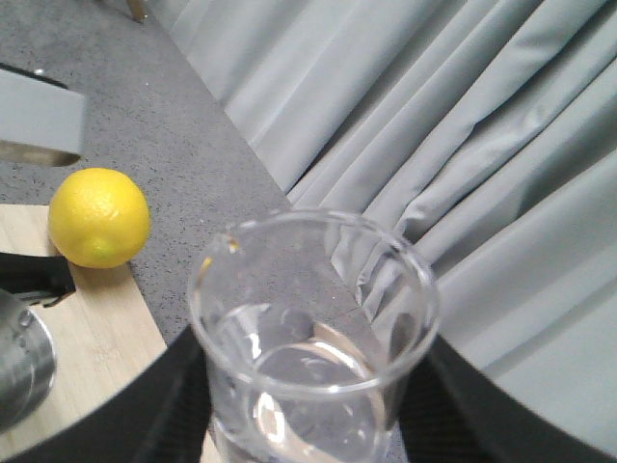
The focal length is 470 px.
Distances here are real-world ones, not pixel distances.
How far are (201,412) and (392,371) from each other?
0.039 meters

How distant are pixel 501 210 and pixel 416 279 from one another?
1.525ft

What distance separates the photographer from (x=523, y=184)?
504 mm

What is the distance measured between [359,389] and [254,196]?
0.555 m

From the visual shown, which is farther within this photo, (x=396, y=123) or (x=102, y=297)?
(x=396, y=123)

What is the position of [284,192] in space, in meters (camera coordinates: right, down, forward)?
(-0.040, -0.043, 0.696)

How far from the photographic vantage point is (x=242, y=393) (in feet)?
0.306

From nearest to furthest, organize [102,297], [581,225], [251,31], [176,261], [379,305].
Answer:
1. [379,305]
2. [102,297]
3. [176,261]
4. [581,225]
5. [251,31]

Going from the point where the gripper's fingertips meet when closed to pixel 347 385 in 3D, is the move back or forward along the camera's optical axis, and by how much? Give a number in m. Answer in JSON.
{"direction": "back", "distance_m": 0.033}

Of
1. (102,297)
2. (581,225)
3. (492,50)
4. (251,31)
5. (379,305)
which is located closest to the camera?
(379,305)

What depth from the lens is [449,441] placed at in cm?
7.9

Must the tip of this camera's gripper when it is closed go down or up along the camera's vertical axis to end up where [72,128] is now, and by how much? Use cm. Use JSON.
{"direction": "up", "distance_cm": 6.1}

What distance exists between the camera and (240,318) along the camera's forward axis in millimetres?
117

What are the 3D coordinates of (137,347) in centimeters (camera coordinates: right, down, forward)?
(-11.9, 8.6, 32.5)

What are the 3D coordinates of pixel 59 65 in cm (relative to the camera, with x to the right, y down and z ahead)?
(-28.4, -17.6, 53.6)

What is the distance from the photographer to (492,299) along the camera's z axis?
21.49 inches

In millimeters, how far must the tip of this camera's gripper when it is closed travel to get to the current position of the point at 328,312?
17

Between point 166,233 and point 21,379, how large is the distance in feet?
1.090

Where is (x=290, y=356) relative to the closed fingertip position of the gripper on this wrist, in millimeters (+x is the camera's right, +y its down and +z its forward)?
(-7, 6, 14)

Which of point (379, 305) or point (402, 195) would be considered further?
point (402, 195)

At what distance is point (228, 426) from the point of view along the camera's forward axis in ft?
0.337

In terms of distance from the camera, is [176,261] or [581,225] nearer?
[176,261]

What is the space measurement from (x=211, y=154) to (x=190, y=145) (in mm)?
32

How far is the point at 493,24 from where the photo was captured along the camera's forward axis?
0.512 metres

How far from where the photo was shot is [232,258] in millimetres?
109

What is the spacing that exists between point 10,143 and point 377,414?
0.397 feet

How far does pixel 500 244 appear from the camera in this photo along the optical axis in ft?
1.697
